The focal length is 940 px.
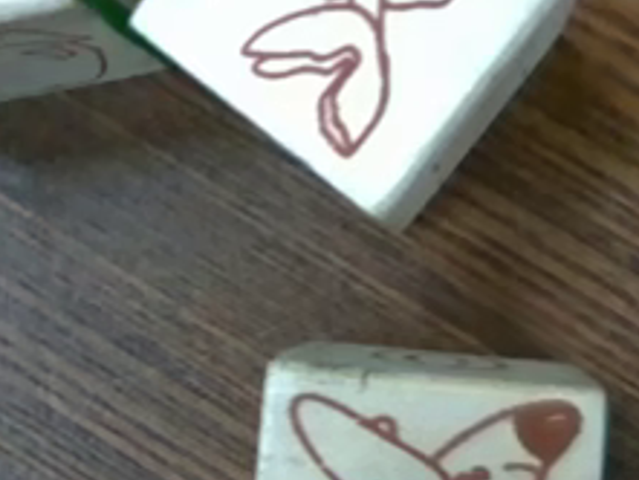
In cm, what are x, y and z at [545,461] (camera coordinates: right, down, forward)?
(2.0, 1.9, 8.0)

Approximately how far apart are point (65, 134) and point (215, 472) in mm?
45

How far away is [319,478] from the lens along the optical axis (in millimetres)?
83

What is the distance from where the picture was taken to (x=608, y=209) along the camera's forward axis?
109 mm

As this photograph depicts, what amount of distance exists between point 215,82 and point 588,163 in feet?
0.158

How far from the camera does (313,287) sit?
0.114m

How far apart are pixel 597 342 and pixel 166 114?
59mm

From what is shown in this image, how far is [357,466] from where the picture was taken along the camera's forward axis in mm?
83

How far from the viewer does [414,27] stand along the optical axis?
8.3cm

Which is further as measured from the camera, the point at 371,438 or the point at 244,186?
the point at 244,186

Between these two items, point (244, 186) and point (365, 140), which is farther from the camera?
point (244, 186)

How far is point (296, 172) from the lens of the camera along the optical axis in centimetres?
11.5

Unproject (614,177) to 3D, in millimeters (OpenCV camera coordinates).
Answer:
(35, -7, 109)

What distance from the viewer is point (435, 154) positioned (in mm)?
84

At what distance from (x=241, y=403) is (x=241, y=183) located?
27mm

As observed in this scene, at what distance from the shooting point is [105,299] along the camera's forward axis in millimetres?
118

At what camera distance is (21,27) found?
0.091 metres

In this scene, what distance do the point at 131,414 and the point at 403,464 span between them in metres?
0.047

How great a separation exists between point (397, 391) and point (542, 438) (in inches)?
0.52

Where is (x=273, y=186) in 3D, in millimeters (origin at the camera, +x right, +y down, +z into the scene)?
(-5, -6, 115)
